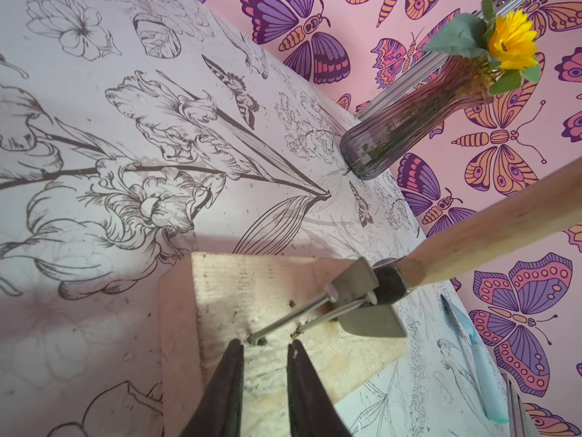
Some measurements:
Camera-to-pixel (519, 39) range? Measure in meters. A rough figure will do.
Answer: 0.33
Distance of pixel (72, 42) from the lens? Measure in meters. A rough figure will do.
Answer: 0.15
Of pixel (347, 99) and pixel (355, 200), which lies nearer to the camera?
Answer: pixel (355, 200)
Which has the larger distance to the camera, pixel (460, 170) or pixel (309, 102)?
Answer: pixel (460, 170)
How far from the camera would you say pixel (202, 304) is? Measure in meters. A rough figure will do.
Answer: 0.10
